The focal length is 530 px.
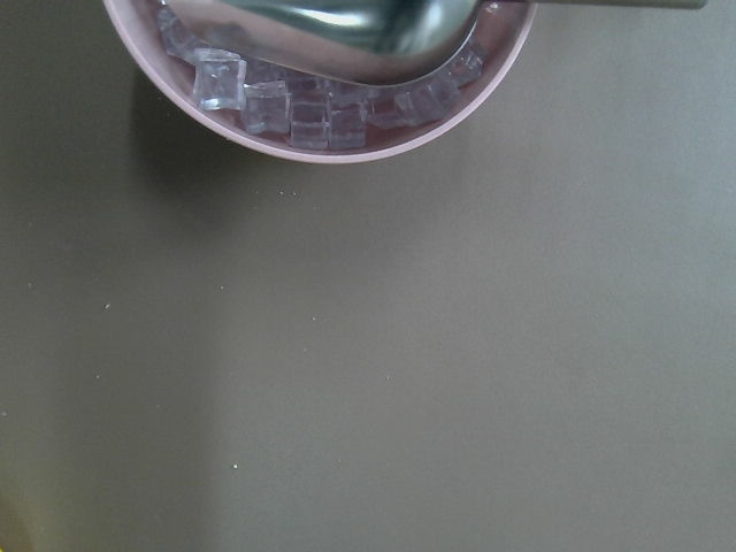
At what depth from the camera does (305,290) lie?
0.336 meters

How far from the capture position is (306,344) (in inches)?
13.30

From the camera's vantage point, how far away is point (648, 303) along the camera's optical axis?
1.198ft

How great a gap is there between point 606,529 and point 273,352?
262mm

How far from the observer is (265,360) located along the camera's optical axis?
1.099ft

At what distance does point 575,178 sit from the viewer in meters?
0.354

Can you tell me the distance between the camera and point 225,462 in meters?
0.334

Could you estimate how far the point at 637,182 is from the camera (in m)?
0.360

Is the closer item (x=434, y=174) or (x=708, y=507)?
(x=434, y=174)

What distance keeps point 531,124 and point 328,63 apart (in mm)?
163

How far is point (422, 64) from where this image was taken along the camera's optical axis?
24.4cm

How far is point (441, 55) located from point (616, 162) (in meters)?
0.178

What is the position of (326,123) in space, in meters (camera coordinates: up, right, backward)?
(0.080, -0.023, -0.281)

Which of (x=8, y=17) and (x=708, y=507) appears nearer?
(x=8, y=17)

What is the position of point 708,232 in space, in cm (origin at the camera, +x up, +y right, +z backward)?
(2.9, 23.6, -36.9)

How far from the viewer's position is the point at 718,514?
0.380 meters

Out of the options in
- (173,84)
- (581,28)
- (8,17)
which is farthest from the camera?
(581,28)

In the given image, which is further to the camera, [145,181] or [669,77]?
[669,77]

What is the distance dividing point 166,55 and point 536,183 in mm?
233

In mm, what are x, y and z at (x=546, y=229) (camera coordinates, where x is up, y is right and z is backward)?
(30, 118, -354)

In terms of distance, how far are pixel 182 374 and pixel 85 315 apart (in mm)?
67

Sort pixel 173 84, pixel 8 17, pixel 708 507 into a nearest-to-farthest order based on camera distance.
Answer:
pixel 173 84
pixel 8 17
pixel 708 507

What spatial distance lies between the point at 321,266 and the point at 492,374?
0.134 metres
